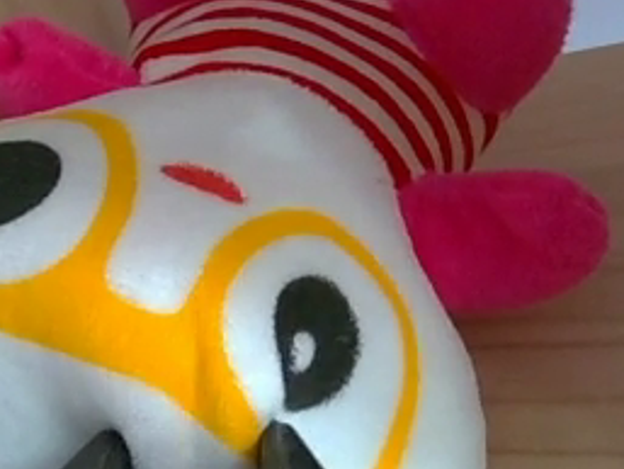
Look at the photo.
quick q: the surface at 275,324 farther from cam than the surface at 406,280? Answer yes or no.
No
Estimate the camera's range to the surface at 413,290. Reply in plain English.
About 6.5 inches from the camera.
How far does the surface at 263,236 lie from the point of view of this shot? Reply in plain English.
5.7 inches, roughly.
